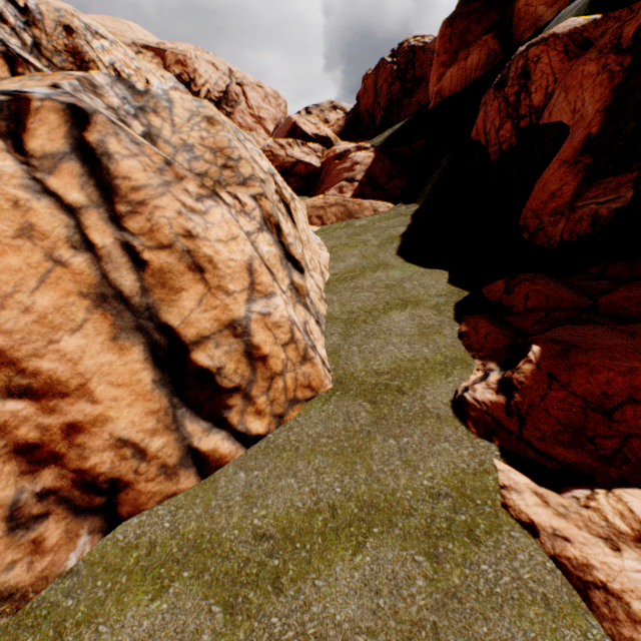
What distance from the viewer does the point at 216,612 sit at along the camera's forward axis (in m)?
4.52

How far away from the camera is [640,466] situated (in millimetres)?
5281

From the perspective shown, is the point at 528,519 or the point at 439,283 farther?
the point at 439,283

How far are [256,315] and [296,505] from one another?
3.87 m

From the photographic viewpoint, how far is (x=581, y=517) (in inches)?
187

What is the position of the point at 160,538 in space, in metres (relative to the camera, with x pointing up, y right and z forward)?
(-3.63, -2.66, 5.34)

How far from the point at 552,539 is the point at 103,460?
709cm

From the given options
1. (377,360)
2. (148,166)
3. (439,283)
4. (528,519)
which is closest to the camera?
(528,519)

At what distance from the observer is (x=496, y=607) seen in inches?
164

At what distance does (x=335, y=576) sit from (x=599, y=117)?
15014 mm

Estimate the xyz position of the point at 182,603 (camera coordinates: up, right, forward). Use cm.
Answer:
(-409, -199, 464)

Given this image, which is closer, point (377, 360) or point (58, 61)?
point (377, 360)

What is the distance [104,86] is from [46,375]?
7316 millimetres

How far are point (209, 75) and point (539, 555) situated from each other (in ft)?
253

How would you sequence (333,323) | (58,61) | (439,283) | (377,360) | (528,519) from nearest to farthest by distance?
1. (528,519)
2. (377,360)
3. (333,323)
4. (439,283)
5. (58,61)

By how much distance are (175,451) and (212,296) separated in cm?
305

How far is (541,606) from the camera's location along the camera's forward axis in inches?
162

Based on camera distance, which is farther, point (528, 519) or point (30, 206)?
point (30, 206)

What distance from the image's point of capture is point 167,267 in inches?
247

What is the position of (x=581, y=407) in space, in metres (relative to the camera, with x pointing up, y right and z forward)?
(-1.56, 4.70, 5.77)

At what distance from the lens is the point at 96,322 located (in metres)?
5.57

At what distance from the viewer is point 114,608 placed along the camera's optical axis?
15.0ft

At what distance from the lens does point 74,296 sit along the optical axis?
17.9 ft
